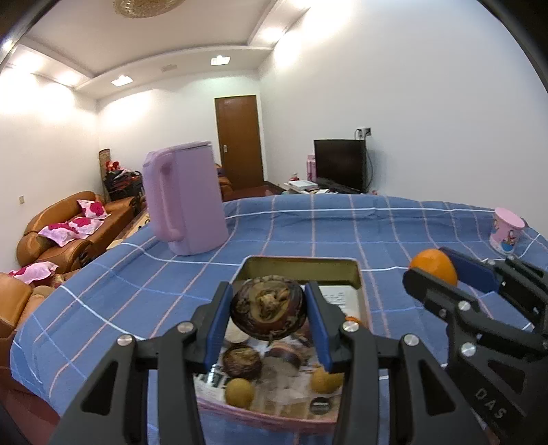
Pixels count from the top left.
Which way does the smooth round orange at pixel 432,262 slide in the picture if it's pulled toward the dark brown wrinkled fruit at pixel 269,306, left or right?
left
Which way, right or left, should the view swing so the shot moves off the dark brown wrinkled fruit at pixel 269,306 and onto the smooth round orange at pixel 432,262?
right
